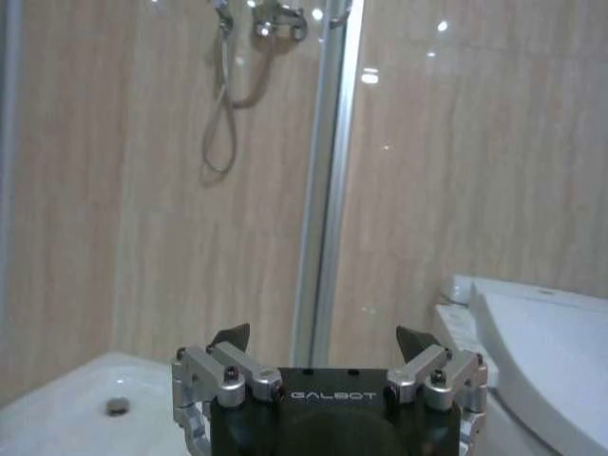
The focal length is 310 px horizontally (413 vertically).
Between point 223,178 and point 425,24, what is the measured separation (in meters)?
0.836

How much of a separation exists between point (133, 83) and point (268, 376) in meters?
1.303

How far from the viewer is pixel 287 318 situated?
1.104 meters

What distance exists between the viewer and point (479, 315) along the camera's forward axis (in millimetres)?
796

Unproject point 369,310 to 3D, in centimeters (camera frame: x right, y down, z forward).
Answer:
(21.4, 22.2, 110.5)

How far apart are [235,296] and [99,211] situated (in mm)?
519

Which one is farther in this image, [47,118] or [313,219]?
[47,118]

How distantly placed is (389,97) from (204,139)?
687 mm

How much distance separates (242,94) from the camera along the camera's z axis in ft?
3.751

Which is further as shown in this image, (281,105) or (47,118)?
(281,105)

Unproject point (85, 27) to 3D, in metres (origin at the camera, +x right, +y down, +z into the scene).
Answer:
(-0.707, -0.471, 0.971)

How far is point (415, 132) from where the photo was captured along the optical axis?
110.0 centimetres

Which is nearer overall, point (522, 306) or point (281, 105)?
point (522, 306)

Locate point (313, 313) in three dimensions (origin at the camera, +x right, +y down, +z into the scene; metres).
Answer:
(0.012, 0.158, 0.753)

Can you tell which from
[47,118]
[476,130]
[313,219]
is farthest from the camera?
[476,130]

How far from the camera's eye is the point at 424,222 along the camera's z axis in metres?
1.092

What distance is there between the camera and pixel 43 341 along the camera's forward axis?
91.0cm

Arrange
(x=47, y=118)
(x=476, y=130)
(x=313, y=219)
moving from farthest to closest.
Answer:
(x=476, y=130)
(x=47, y=118)
(x=313, y=219)

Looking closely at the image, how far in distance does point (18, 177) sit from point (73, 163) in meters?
0.167

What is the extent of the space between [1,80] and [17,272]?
23.99 inches

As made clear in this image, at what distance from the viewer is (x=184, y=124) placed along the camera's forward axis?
1.156m

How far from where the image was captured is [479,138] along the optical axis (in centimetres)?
108.0

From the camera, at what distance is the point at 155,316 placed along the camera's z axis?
1.153m
